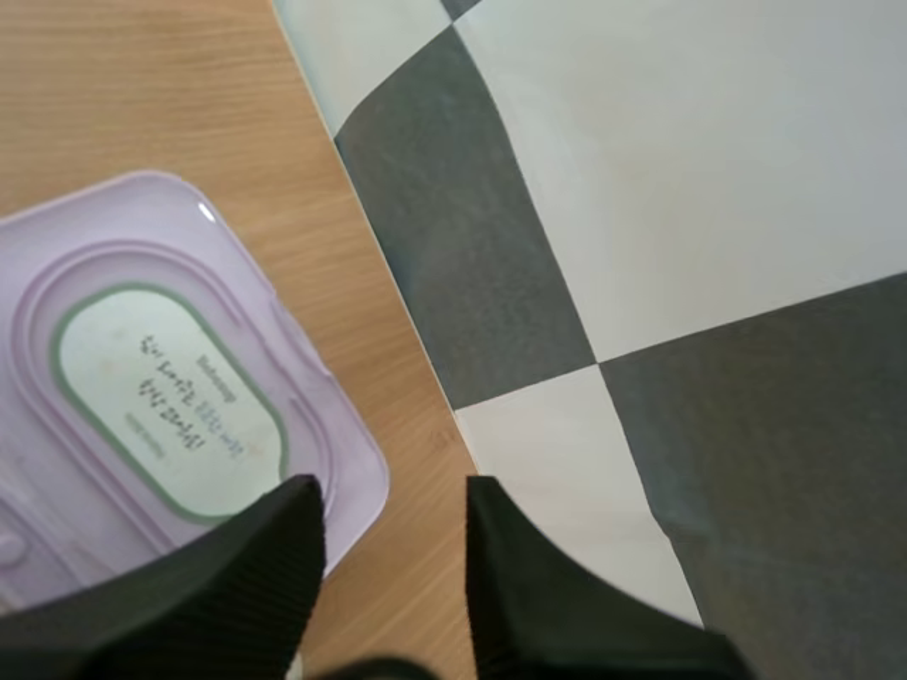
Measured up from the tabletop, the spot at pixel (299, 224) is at 0.0 cm.
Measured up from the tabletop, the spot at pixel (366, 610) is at 0.0 cm.
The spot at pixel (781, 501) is 13.9 cm above the tabletop.
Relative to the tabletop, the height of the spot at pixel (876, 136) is 19.6 cm.
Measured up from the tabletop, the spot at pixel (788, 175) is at 17.6 cm.
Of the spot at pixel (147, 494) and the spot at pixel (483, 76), the spot at pixel (147, 494) is lower.
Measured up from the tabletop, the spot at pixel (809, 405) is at 15.9 cm.
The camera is 21.3 cm above the tabletop.
